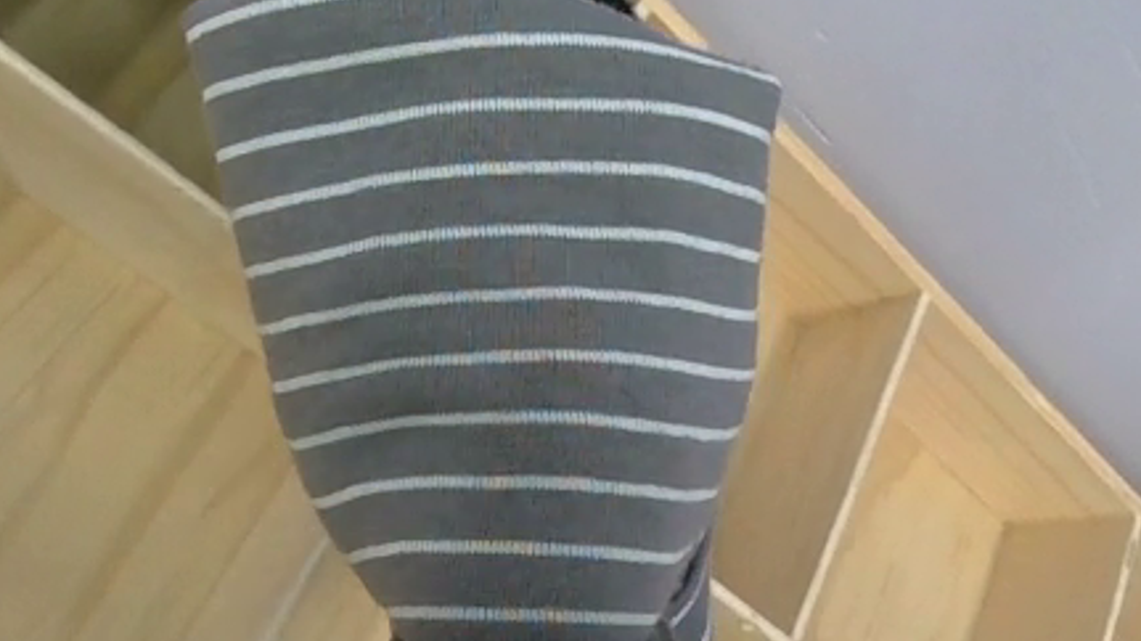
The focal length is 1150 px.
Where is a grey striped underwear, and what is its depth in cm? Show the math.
Position in the image: (499, 154)
Edges: (309, 488), (751, 381)
Size in pixels = √((751 − 309)² + (488 − 381)²) = 455 px
Actual size ≈ 4.7 cm
Distance = focal length × actual size / size in pixels = 1150 × 4.7 / 455 = 11.9 cm
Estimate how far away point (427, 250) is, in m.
0.111
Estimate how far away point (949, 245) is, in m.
0.337
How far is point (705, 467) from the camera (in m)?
0.118
